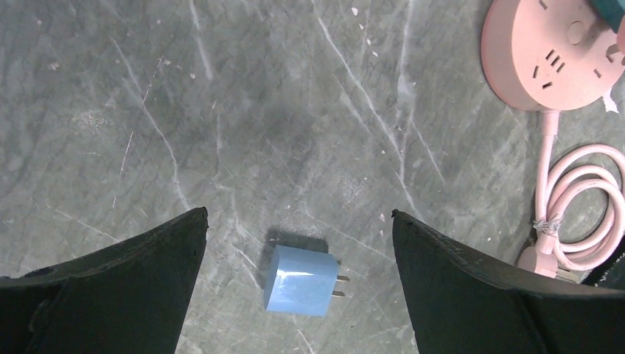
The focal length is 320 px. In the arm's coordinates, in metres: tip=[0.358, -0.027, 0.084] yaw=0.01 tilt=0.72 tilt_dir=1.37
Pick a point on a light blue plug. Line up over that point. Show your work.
Light blue plug: at (301, 280)
Where the gripper would land: (284, 184)
Error right in the picture ≈ 0.008 m
Error up in the picture ≈ -0.059 m
Picture right, in the arm's axes = (cos(yaw), sin(yaw)) = (cos(0.01), sin(0.01)) = (1.000, 0.010)
Picture up, in the arm's axes = (-sin(yaw), cos(yaw)) = (-0.010, 1.000)
Move = error right × picture right + error up × picture up = 0.008 × (1.000, 0.010) + (-0.059) × (-0.010, 1.000) = (0.009, -0.059) m
Target = tip + move = (0.358, -0.027) + (0.009, -0.059) = (0.367, -0.086) m
Distance to move = √(0.009² + (-0.059)²) = 0.060 m
Lined up to begin with (within 0.02 m)? 0.060 ≥ 0.02, so no
